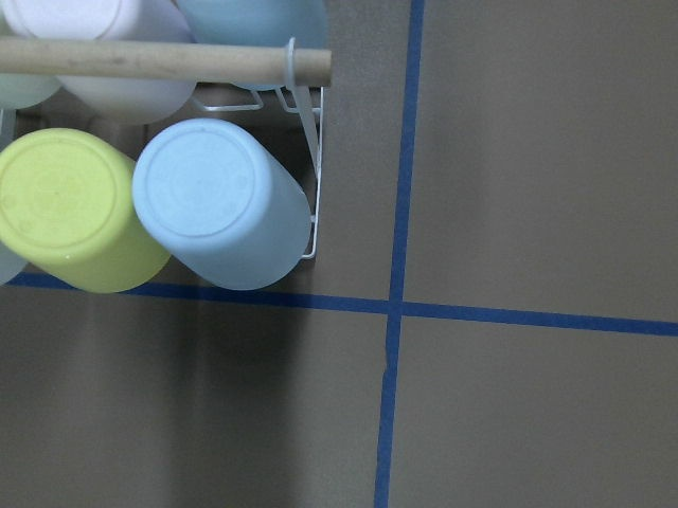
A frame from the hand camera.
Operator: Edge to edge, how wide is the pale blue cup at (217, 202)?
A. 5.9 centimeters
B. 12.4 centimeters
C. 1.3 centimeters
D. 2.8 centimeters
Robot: A
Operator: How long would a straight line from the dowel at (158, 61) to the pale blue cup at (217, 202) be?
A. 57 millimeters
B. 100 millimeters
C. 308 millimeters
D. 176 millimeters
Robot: A
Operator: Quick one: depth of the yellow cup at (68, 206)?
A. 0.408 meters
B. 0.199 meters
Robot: B
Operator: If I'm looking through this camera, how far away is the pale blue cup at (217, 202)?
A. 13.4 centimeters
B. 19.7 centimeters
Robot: B
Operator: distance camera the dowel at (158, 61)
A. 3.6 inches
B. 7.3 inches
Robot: B
